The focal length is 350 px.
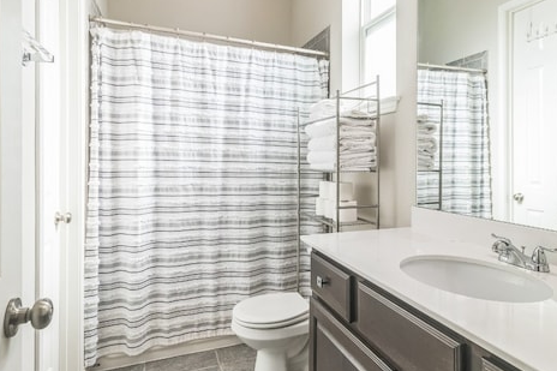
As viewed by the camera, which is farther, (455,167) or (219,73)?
(219,73)

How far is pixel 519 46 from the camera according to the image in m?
1.11

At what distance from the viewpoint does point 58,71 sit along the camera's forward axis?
1718 mm

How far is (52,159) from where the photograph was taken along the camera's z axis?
5.53 feet

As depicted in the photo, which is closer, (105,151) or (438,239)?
(438,239)

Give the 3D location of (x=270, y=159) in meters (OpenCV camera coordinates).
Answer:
(-0.04, -0.18, 2.35)

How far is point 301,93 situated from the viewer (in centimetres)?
239

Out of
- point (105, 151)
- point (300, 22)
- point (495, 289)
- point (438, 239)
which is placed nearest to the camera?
point (495, 289)

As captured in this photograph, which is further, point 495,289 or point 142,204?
point 142,204

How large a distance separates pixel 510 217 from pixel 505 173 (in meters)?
0.16

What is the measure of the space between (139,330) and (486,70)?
7.28 ft

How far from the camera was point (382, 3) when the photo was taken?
201 cm

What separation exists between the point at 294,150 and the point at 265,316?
1.09 m

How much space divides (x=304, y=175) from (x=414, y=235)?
1076mm

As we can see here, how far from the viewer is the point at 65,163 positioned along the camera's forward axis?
5.86 feet

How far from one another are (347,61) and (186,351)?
2.08m

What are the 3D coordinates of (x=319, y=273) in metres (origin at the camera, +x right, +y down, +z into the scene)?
(0.16, 0.33, 1.34)

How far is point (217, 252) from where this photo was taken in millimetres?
2296

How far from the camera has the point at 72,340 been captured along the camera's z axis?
188 cm

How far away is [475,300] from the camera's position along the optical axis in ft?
2.52

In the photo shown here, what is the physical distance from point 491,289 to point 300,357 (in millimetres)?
1273

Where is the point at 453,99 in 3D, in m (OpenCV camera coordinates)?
(0.75, -0.37, 1.41)

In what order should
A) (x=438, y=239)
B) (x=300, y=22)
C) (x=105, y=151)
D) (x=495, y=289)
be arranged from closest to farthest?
(x=495, y=289), (x=438, y=239), (x=105, y=151), (x=300, y=22)
